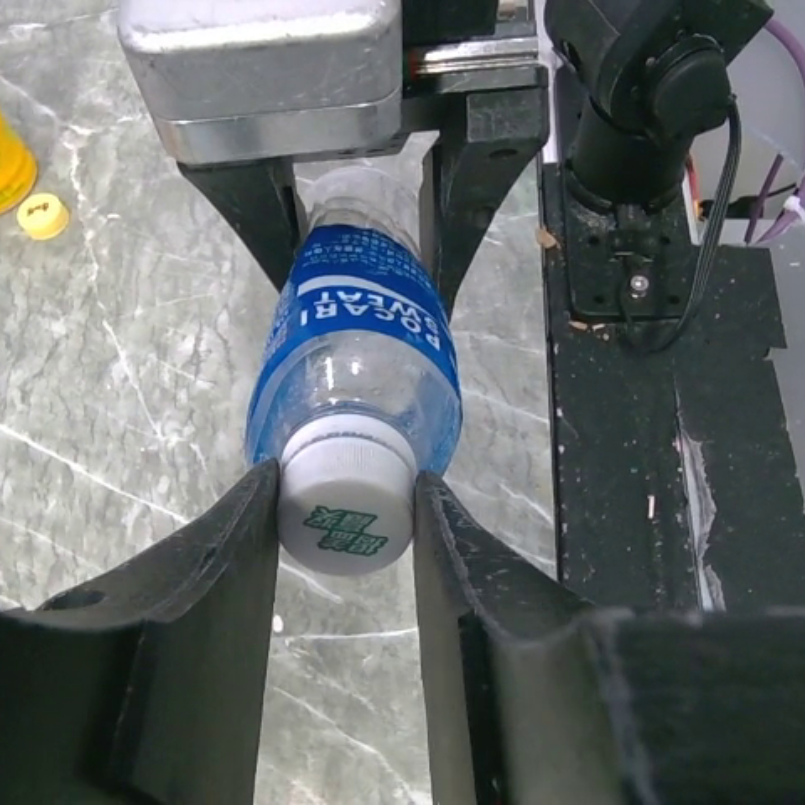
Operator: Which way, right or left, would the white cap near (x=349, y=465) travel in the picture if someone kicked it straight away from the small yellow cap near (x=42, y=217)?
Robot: right
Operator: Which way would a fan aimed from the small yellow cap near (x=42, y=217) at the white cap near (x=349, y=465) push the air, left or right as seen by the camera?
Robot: right
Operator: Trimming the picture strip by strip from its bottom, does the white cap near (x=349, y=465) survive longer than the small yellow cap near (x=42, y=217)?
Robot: no
